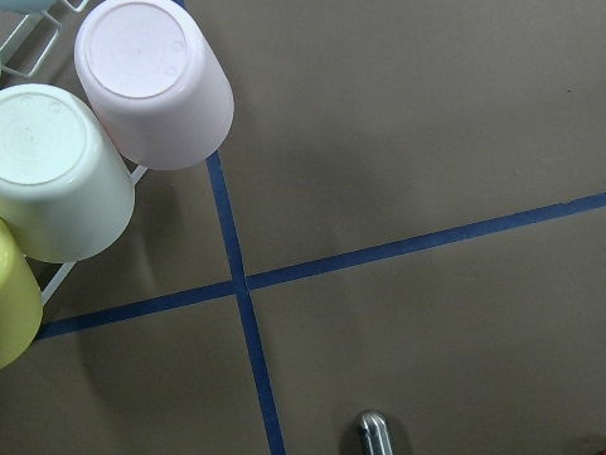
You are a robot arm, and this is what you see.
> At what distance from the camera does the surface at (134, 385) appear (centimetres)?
around 39.8 centimetres
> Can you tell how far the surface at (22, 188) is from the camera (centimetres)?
around 25.3 centimetres
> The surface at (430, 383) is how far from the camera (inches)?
around 15.6 inches
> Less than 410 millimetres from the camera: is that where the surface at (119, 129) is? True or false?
true
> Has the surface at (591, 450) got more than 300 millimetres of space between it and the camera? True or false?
true
